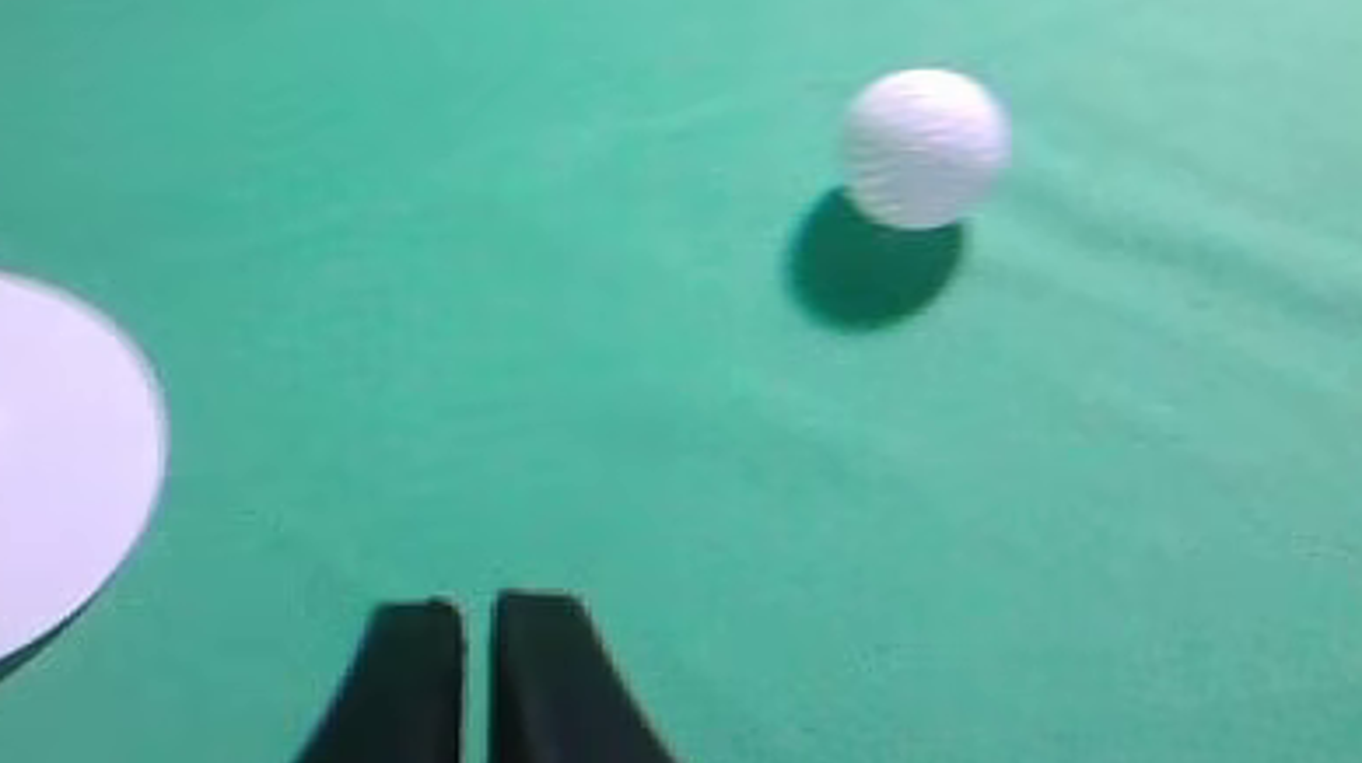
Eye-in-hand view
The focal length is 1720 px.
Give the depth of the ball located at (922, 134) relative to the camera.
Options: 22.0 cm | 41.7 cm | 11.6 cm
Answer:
41.7 cm
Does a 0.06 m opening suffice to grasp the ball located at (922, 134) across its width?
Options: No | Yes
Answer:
Yes
